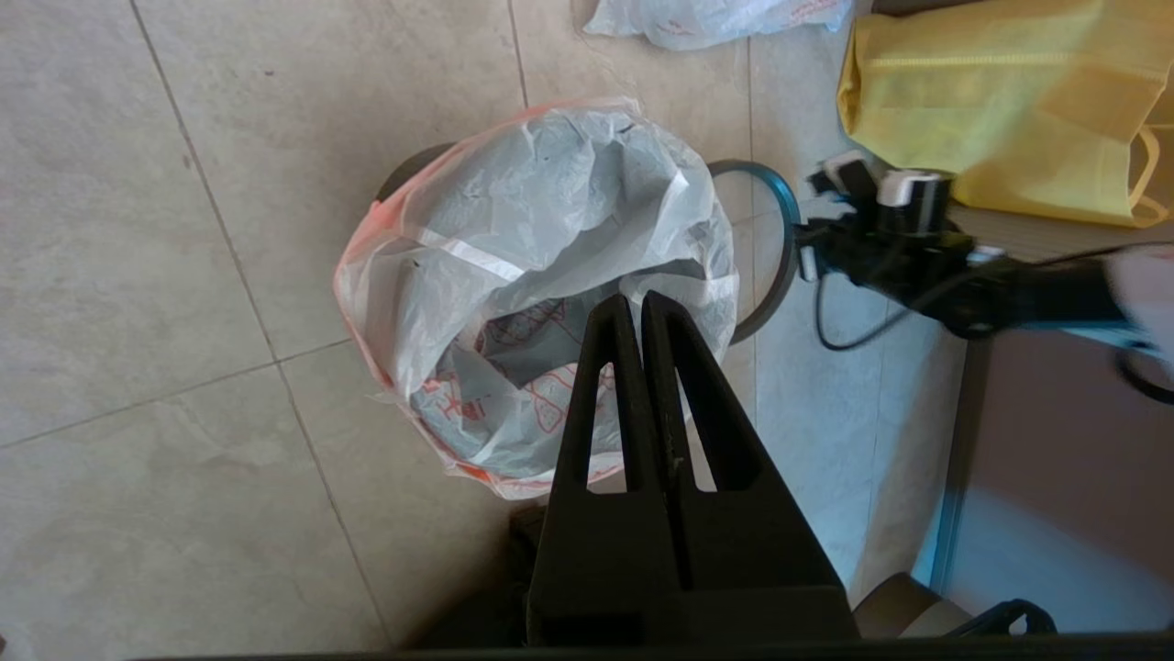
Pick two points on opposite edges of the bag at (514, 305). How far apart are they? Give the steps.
True size ≈ 24.4 cm
Edge pixels: (397, 396), (702, 160)
Apparent size = √((702 − 397)² + (396 − 160)²) = 386 px
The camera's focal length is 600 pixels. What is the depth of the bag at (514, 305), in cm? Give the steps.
Distance from the camera = focal length × true size ÷ apparent size = 600 × 24.4 ÷ 386 = 37.9 cm
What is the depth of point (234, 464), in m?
0.59
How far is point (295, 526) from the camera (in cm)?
64.3
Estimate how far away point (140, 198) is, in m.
0.49
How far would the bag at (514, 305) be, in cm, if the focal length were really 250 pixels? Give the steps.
Distance from the camera = focal length × true size ÷ apparent size = 250 × 24.4 ÷ 386 = 15.8 cm
